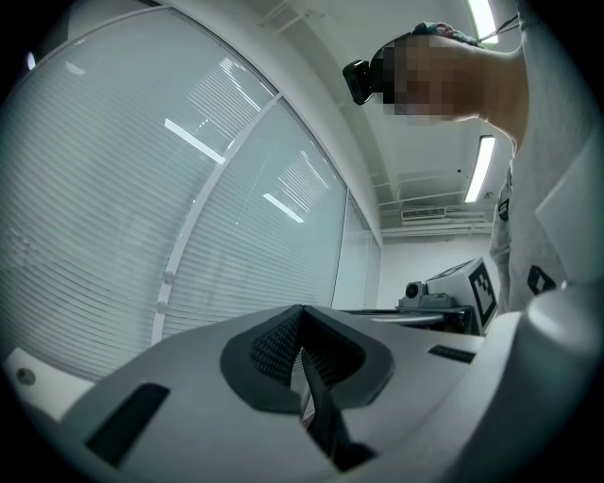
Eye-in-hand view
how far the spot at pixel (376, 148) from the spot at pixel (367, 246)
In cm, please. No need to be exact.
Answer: 149 cm
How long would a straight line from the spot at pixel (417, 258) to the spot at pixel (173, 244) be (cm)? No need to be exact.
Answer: 346 cm
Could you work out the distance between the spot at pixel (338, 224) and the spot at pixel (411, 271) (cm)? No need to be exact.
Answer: 234 cm
